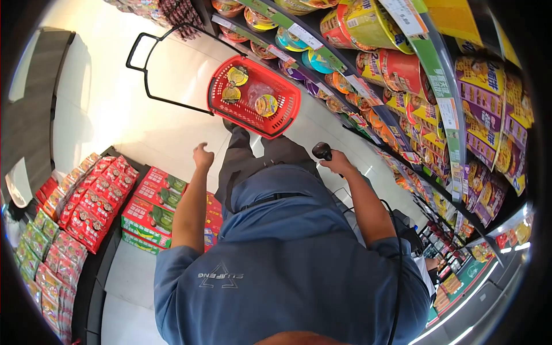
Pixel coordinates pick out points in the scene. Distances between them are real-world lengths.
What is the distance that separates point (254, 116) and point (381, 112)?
74.1cm

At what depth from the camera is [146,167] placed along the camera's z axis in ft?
3.499

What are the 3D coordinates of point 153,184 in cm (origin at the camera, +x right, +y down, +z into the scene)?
(-78.4, 11.3, 100.8)

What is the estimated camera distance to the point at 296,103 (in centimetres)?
87.0

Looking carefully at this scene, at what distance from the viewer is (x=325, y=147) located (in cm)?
59.0

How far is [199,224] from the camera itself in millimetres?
397

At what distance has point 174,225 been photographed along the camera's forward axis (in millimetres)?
365

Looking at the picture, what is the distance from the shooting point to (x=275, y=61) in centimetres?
89.1

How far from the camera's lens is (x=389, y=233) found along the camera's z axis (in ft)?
1.043

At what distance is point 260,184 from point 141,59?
0.645m

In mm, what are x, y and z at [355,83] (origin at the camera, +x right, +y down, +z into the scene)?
(254, -251, 438)

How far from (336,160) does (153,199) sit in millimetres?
1033

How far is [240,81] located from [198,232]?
0.735 meters

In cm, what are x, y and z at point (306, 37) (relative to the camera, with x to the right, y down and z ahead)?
(9.3, -32.7, 35.1)

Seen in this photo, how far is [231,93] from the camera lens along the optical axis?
0.936 meters

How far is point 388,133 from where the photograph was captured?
72.8 cm
